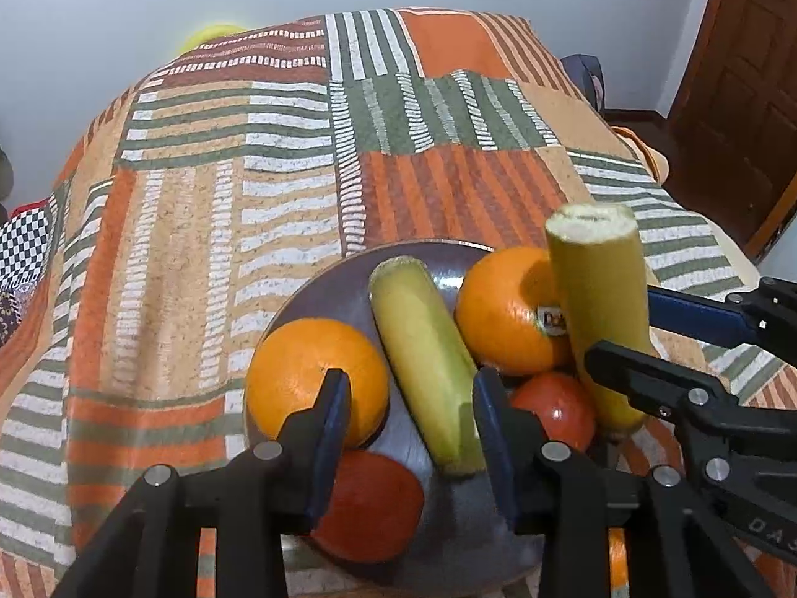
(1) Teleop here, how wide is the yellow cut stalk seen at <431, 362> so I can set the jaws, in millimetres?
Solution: About 35 millimetres across.
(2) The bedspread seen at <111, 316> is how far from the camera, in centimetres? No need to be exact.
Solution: It's roughly 18 centimetres from the lens.
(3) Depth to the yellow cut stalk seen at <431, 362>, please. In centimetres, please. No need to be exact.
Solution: It's roughly 17 centimetres from the lens.
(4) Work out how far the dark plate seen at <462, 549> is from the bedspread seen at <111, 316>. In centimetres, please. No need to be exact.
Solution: About 23 centimetres, straight-line.
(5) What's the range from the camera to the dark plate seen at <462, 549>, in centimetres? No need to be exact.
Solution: It's about 14 centimetres away.
